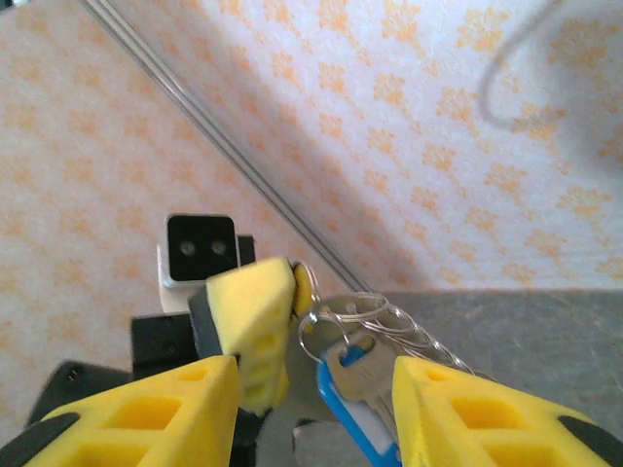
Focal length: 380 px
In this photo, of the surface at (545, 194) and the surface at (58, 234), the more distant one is the surface at (58, 234).
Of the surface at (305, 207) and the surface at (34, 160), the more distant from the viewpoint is the surface at (305, 207).
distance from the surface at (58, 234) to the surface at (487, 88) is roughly 722 millimetres
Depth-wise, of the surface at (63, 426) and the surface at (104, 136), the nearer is the surface at (63, 426).
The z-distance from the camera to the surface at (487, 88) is 441 millimetres.
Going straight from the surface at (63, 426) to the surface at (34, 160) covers 779 millimetres.
